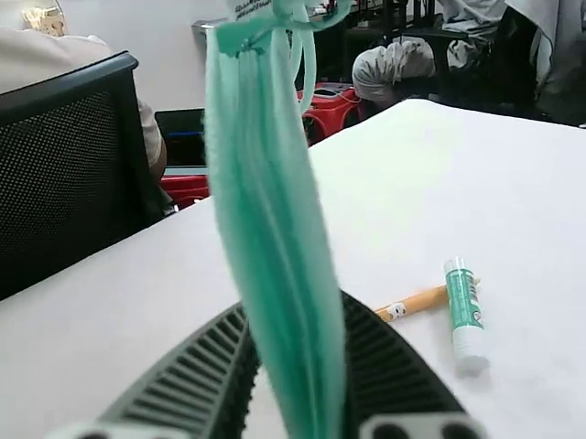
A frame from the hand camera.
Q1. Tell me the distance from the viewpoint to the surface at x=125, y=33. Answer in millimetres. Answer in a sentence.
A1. The distance from the camera to the surface at x=125, y=33 is 2060 mm.

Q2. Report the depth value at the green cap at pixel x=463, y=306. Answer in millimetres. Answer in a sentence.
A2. From where the picture was taken, the green cap at pixel x=463, y=306 is about 282 mm away.

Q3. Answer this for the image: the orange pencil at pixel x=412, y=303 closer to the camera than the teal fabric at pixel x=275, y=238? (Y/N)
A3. N.

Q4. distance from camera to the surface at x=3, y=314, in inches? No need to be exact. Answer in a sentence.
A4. The camera is separated from the surface at x=3, y=314 by 17 in.

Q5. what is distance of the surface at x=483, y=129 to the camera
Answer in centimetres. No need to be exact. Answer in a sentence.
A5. Relative to the camera, the surface at x=483, y=129 sits at a depth of 52 cm.

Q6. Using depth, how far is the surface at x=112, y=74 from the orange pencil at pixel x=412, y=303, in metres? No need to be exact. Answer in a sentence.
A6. The surface at x=112, y=74 and the orange pencil at pixel x=412, y=303 are 0.43 m apart.

